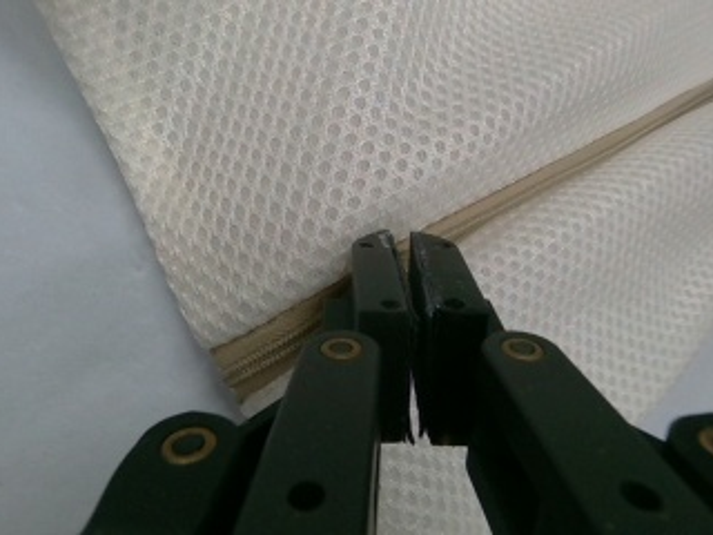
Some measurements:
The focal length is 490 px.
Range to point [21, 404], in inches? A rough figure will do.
~4 inches.
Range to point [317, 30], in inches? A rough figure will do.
~4 inches.
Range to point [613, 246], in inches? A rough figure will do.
~6 inches.
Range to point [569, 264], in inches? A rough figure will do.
~5 inches.
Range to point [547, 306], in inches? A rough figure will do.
~5 inches.
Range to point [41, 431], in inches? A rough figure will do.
~4 inches.
